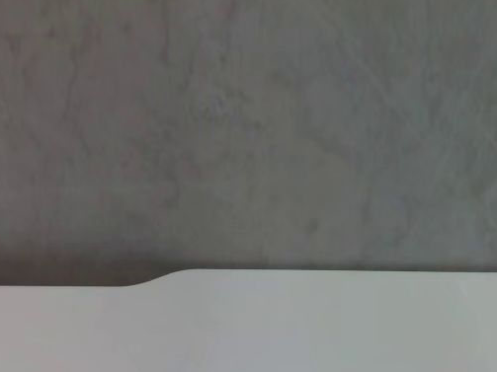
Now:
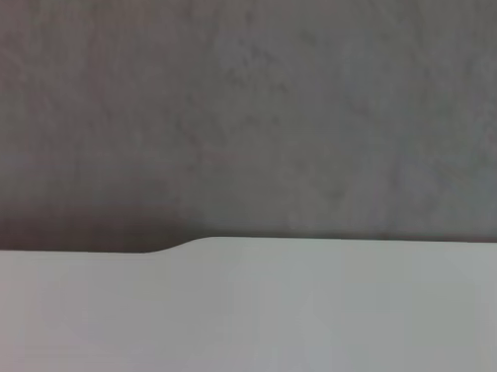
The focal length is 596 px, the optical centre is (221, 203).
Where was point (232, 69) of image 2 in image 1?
[208, 108]
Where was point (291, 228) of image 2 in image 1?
[269, 259]
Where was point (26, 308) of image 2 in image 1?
[7, 343]
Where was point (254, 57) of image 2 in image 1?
[229, 97]
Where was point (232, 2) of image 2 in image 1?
[207, 46]
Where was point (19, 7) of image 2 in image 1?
[1, 51]
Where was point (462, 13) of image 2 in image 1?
[424, 56]
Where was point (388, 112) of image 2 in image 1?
[358, 148]
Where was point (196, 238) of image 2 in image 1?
[175, 270]
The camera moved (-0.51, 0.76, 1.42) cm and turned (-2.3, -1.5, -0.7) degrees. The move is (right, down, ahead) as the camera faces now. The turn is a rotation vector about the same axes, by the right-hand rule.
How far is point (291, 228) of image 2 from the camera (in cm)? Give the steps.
In image 1: (269, 259)
Lens distortion: small
Corrected for the turn = (269, 259) rotated by (2.3, 1.5, 0.7) degrees = (284, 236)
Disparity in y = 236 − 228 = 8 px, too small to triangulate
Depth by eye ≈ 49.4 cm
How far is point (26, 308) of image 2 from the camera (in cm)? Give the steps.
In image 1: (7, 343)
Lens distortion: small
Corrected for the turn = (7, 343) rotated by (2.3, 1.5, 0.7) degrees = (25, 314)
Disparity in y = 314 − 308 = 6 px, too small to triangulate
Depth by eye ≈ 46.5 cm
